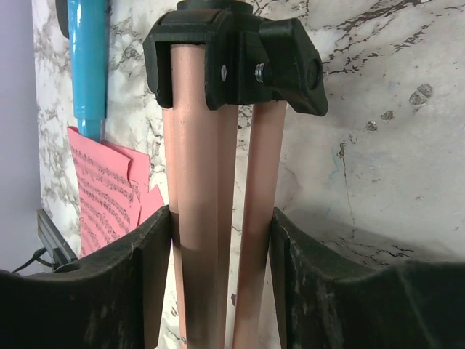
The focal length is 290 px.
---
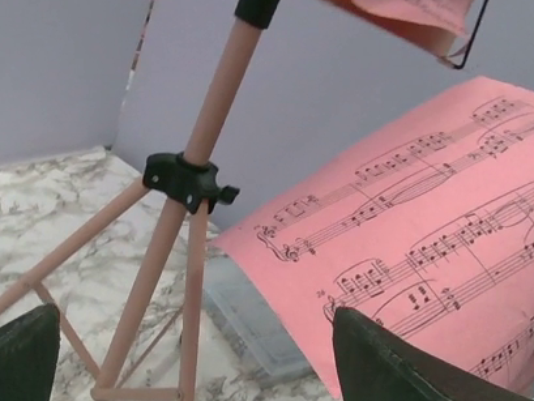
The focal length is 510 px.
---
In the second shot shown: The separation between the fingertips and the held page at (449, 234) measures 14 centimetres.
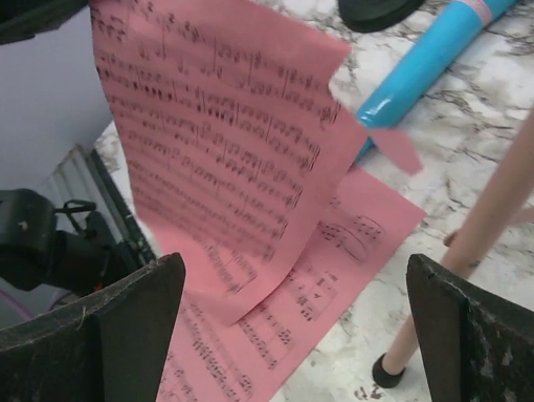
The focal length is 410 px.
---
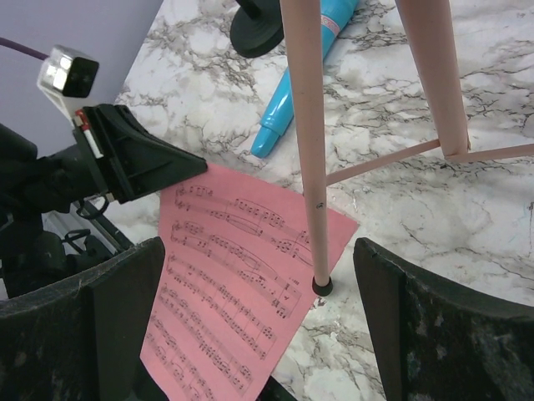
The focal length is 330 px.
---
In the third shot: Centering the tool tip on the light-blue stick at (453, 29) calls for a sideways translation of 12 centimetres to the right.
